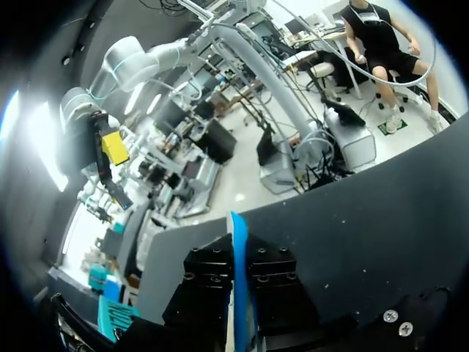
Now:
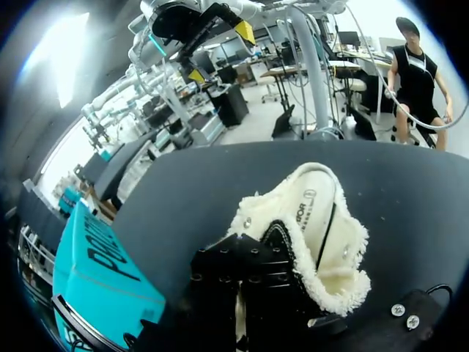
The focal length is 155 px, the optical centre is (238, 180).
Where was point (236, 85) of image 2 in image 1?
[213, 120]
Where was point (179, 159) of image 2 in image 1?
[167, 241]
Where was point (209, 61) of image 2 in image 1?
[177, 110]
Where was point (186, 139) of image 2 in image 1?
[187, 189]
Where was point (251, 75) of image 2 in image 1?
[227, 101]
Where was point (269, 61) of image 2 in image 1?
[237, 81]
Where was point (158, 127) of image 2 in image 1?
[160, 183]
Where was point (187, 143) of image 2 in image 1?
[189, 193]
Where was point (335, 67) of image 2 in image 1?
[291, 65]
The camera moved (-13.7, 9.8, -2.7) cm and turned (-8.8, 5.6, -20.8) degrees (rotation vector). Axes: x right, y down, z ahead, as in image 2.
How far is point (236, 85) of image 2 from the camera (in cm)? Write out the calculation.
Match in image 1: (213, 120)
Lens distortion: too large to triangulate
Estimated depth ≈ 202.6 cm
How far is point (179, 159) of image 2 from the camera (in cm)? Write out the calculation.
Match in image 1: (167, 241)
Lens distortion: too large to triangulate
Estimated depth ≈ 46.7 cm
